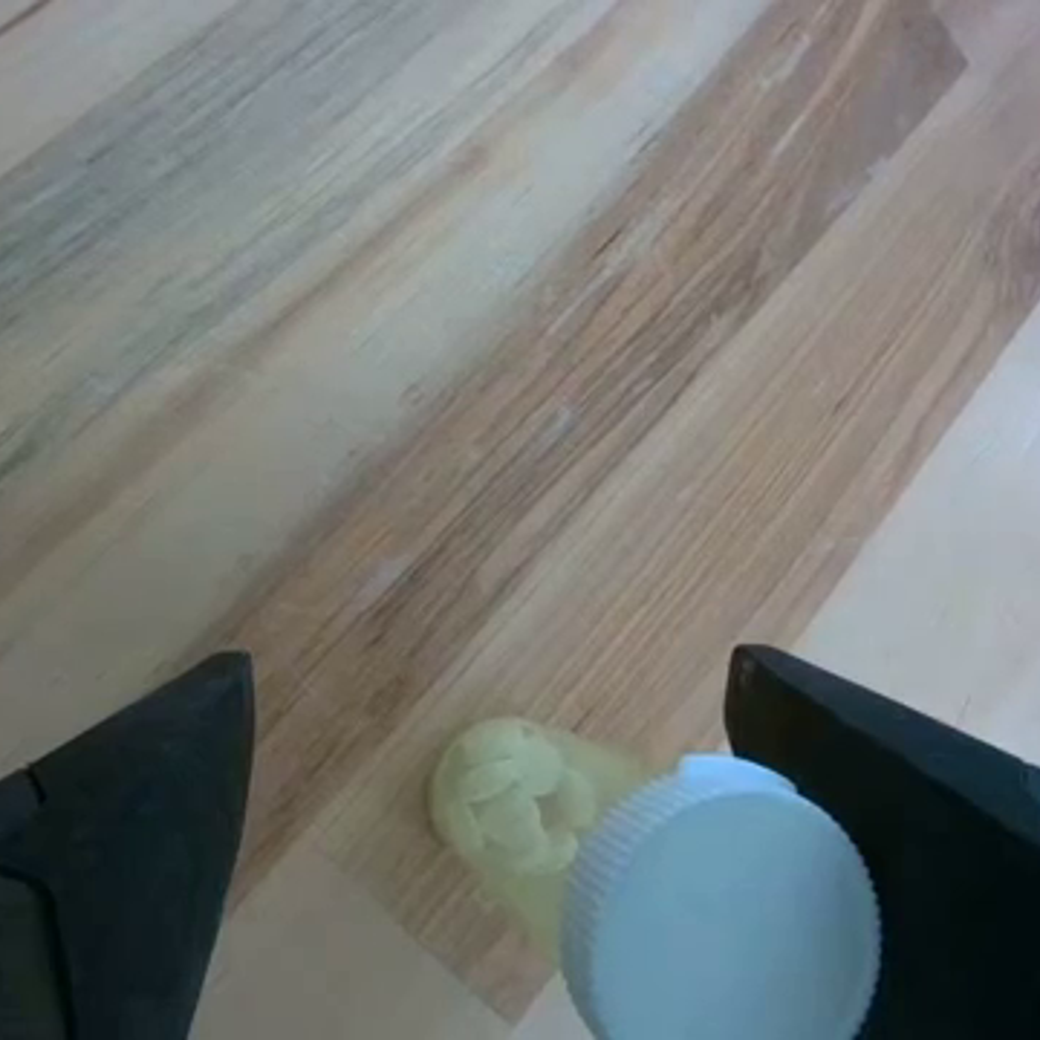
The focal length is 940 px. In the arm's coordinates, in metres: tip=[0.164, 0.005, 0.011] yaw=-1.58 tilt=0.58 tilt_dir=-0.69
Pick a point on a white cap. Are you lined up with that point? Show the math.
White cap: at (720, 911)
Going straight down, the gripper lands at: (413, 679)
Offset right in the picture ~ -0.001 m
Offset up in the picture ~ -0.014 m
Picture right, in the arm's axes = (cos(yaw), sin(yaw)) = (cos(-1.58), sin(-1.58)) = (-0.009, -1.000)
Picture up, in the arm's axes = (-sin(yaw), cos(yaw)) = (1.000, -0.009)
Move = offset right * picture right + offset up * picture up = -0.001 * (-0.009, -1.000) + (-0.014) * (1.000, -0.009) = (-0.014, 0.001) m
Goal = tip + move = (0.164, 0.005) + (-0.014, 0.001) = (0.150, 0.006) m
Length of the move = sqrt((-0.014)**2 + 0.001**2) = 0.014 m
Lined up (within 0.02 m)? 0.014 < 0.02, so yes
